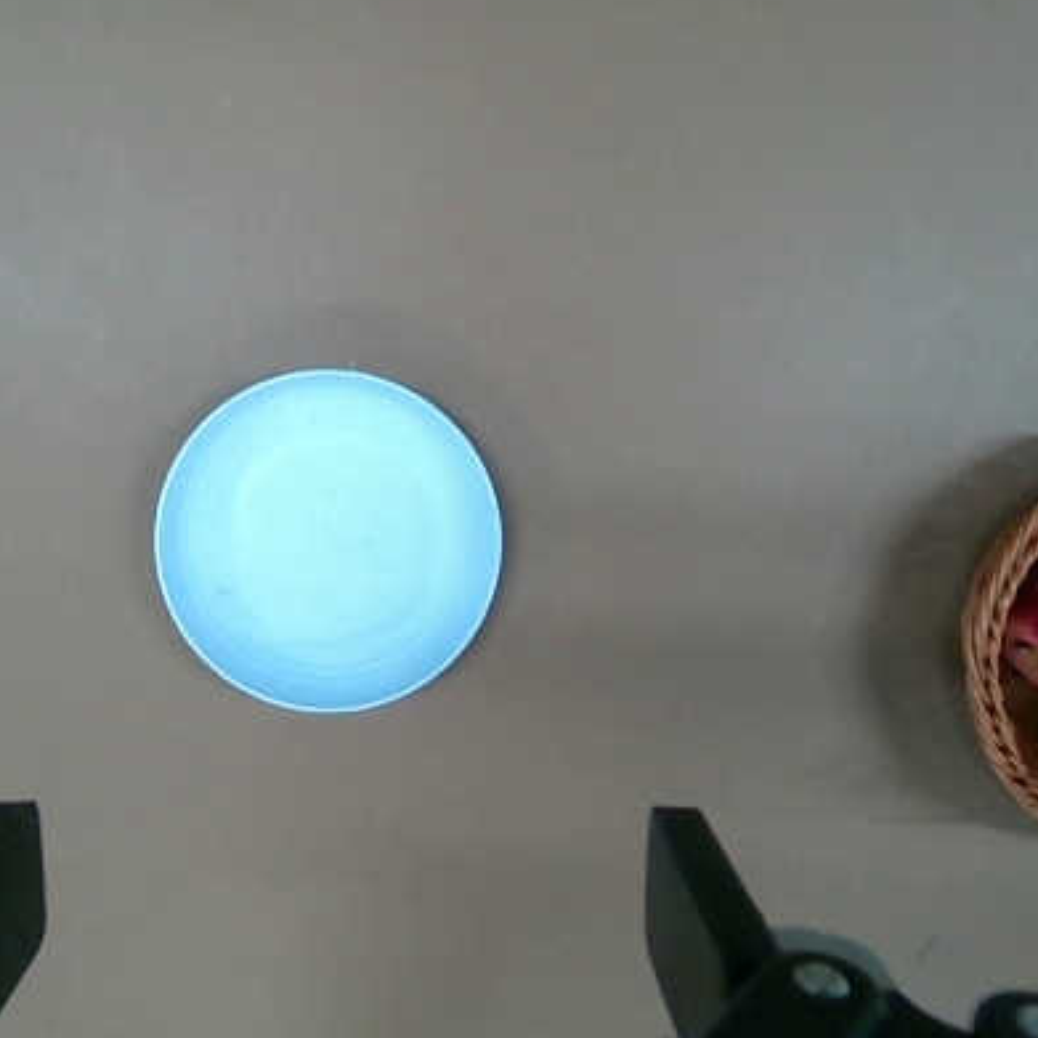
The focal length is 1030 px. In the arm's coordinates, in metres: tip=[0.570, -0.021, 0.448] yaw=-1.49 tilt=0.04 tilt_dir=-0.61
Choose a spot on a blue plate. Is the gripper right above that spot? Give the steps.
Blue plate: at (327, 537)
Where the gripper would land: (372, 544)
Gap right in the image ≈ -0.026 m
Gap up in the image ≈ 0.005 m
Image right, in the arm's axes = (cos(yaw), sin(yaw)) = (cos(-1.49), sin(-1.49)) = (0.081, -0.997)
Image up, in the arm's axes = (-sin(yaw), cos(yaw)) = (0.997, 0.081)
Move = gap right × image right + gap up × image up = -0.026 × (0.081, -0.997) + 0.005 × (0.997, 0.081) = (0.003, 0.026) m
Target = tip + move = (0.570, -0.021) + (0.003, 0.026) = (0.573, 0.005) m
Distance to move = √(0.003² + 0.026²) = 0.026 m
Lined up (within 0.02 m)? 0.026 ≥ 0.02, so no
